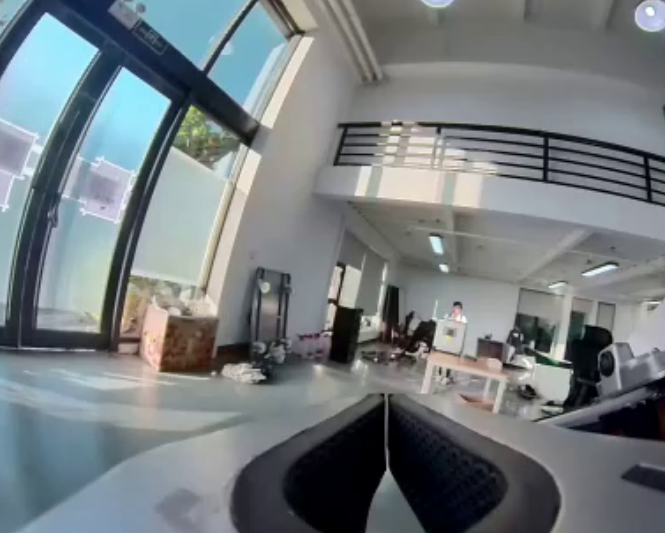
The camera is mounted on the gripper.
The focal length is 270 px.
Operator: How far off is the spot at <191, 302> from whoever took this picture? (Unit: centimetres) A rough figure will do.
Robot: 259 centimetres
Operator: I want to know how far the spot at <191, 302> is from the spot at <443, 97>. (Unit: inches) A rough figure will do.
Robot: 174 inches
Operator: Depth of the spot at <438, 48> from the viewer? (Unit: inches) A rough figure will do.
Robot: 137 inches
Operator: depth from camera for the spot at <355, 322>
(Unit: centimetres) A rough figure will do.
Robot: 486 centimetres
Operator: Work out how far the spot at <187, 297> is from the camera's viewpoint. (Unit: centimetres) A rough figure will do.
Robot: 289 centimetres
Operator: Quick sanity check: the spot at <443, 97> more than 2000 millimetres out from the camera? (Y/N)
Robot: Y
